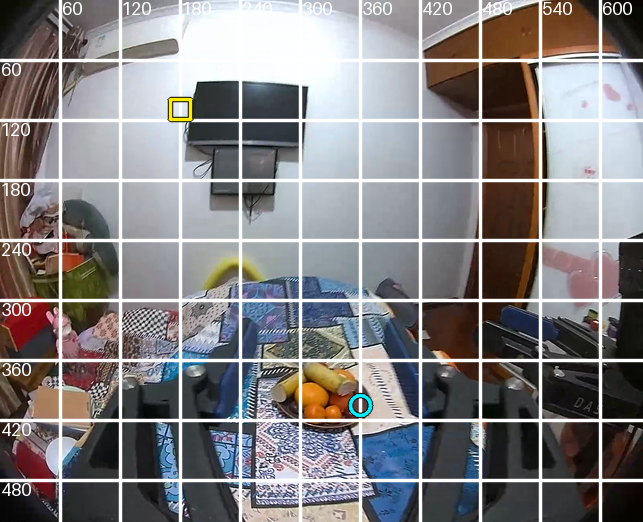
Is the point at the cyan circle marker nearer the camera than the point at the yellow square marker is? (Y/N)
Y
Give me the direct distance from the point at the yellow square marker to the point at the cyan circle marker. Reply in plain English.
Straight line: 1.75 m.
